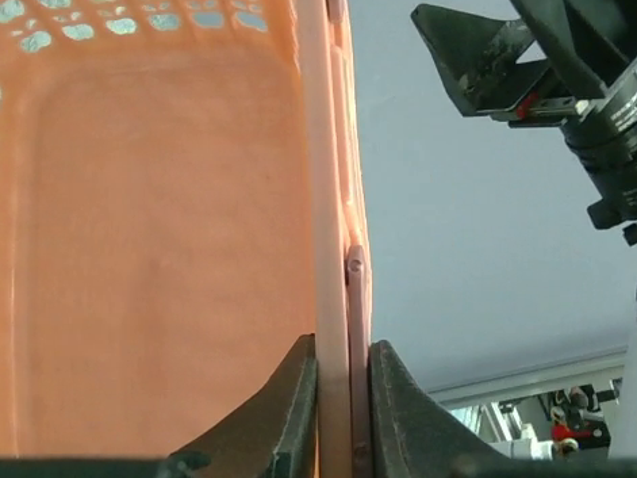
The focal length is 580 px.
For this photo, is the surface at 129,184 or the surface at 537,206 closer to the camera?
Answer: the surface at 129,184
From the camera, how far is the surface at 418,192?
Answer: roughly 77.9 cm
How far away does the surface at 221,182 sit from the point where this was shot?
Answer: roughly 29.5 cm
